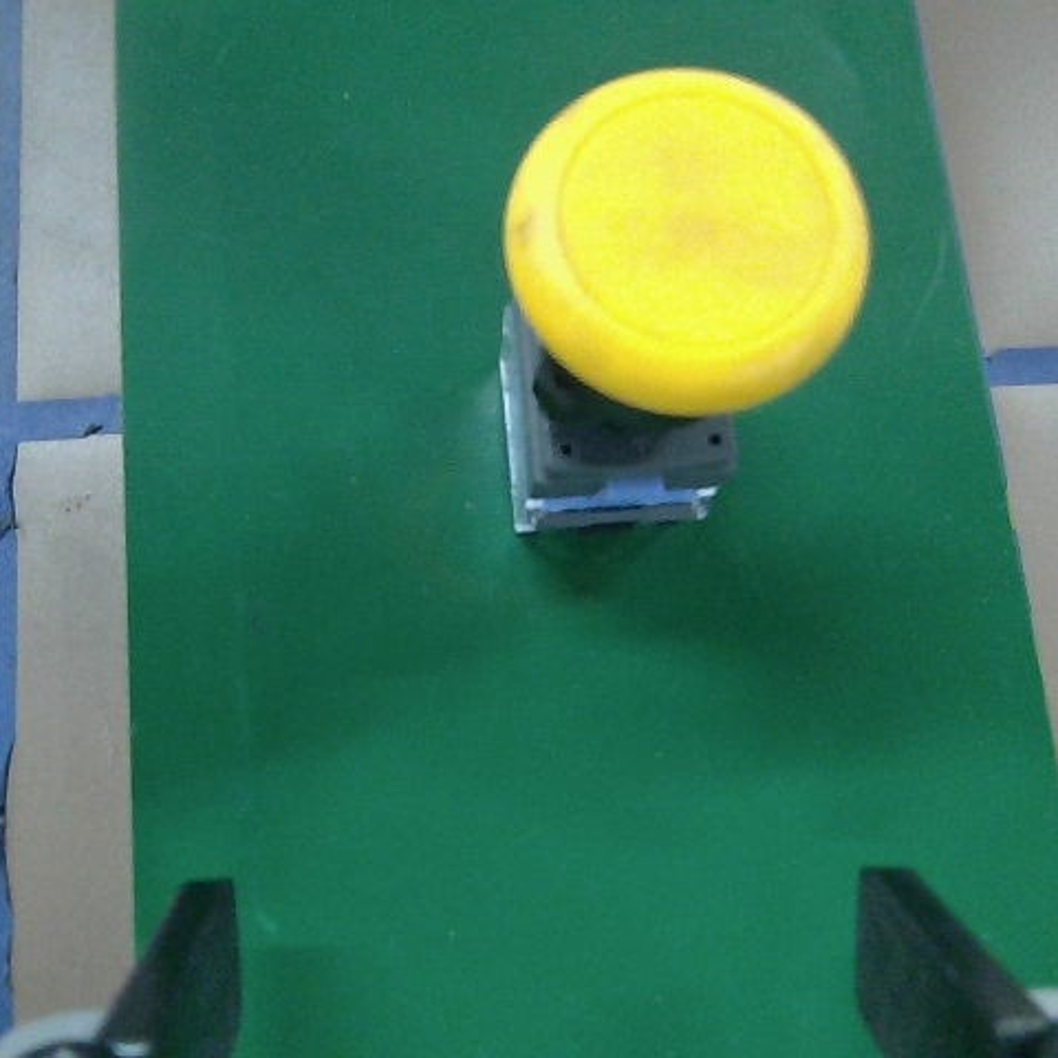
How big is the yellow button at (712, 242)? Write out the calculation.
Real size ≈ 4.4 cm
Endpoints: (505, 242), (867, 242)
Apparent size = 867 - 505 = 362 px
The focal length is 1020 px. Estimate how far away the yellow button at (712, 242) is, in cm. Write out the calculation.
Distance from the camera = focal length * real size / apparent size = 1020 * 4.4 / 362 = 12.4 cm
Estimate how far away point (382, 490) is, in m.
0.171
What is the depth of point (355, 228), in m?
0.181
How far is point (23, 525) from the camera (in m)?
0.238
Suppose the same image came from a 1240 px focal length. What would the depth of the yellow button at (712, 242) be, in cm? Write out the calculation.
Distance from the camera = focal length * real size / apparent size = 1240 * 4.4 / 362 = 15.1 cm
